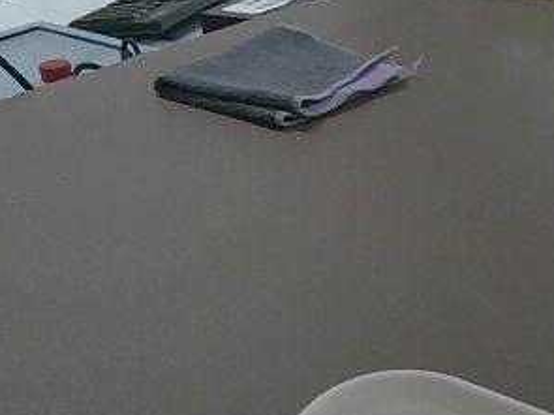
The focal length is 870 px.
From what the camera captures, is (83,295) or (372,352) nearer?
(372,352)

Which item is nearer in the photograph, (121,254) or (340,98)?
(121,254)

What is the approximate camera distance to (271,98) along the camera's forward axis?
524mm

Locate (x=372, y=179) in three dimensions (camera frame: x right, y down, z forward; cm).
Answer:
(4.9, -1.4, 44.4)

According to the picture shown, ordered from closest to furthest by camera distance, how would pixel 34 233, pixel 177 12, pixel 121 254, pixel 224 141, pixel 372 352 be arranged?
1. pixel 372 352
2. pixel 121 254
3. pixel 34 233
4. pixel 224 141
5. pixel 177 12

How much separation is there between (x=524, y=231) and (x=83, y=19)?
0.830 m

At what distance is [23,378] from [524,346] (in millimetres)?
179

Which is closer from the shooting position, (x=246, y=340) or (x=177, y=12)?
(x=246, y=340)

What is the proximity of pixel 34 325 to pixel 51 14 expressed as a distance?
0.930 meters

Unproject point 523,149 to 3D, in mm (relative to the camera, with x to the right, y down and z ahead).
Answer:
(133, -32, 463)

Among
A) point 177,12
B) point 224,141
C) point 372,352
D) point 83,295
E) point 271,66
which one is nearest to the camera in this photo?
point 372,352

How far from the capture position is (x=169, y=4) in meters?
1.111

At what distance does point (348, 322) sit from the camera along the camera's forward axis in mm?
333

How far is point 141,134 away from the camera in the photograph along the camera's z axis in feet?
1.717

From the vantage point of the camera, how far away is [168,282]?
0.371 metres

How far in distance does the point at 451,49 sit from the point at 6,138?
0.309 meters

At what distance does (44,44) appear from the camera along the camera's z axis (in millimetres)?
967

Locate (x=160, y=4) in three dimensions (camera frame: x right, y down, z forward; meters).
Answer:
(-0.144, -0.254, 1.115)

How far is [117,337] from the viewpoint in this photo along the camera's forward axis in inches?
13.34

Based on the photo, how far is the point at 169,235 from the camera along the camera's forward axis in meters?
0.408

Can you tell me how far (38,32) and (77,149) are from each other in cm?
54.6

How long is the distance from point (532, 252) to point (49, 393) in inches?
7.87

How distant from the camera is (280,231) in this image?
0.401m
